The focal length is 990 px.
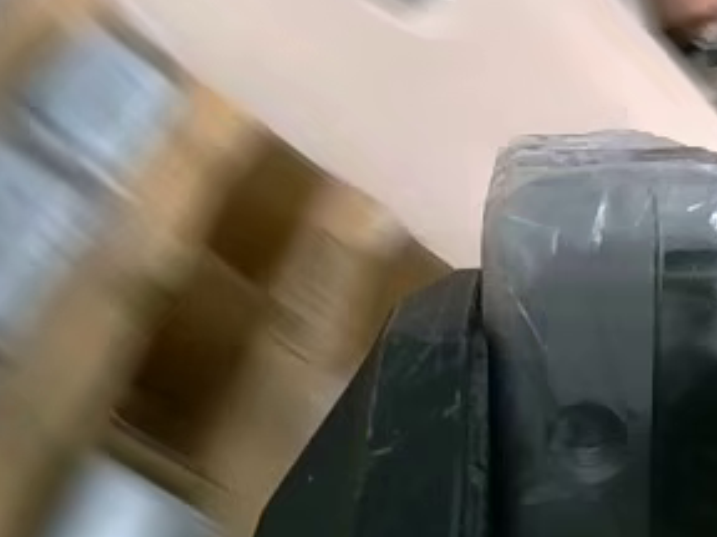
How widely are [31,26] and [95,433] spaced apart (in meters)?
0.099

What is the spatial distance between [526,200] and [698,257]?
0.015m

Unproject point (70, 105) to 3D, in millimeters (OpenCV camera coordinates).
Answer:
(-59, -34, 213)

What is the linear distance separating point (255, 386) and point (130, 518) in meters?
0.045

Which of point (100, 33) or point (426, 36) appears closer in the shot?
point (100, 33)

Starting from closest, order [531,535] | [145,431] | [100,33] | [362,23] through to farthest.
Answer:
[531,535], [145,431], [100,33], [362,23]

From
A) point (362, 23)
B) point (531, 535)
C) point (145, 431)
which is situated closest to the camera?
point (531, 535)

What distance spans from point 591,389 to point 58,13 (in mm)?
191

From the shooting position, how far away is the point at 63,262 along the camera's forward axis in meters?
0.194

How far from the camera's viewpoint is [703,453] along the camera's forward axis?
75mm

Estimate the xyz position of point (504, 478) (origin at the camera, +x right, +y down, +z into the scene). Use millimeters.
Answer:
(12, 17, 79)

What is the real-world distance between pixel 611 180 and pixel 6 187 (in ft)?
0.457

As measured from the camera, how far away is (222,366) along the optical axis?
0.684ft

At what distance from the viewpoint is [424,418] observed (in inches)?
2.79

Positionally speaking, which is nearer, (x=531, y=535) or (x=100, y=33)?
(x=531, y=535)

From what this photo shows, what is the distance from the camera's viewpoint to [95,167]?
20.9 centimetres

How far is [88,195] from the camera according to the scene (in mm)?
204

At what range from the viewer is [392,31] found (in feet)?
1.366

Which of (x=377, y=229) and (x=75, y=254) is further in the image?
(x=377, y=229)

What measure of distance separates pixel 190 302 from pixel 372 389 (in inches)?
5.66

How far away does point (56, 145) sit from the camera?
204 millimetres

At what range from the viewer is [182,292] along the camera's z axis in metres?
0.215

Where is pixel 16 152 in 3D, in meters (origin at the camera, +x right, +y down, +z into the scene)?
(-0.064, -0.022, 0.197)
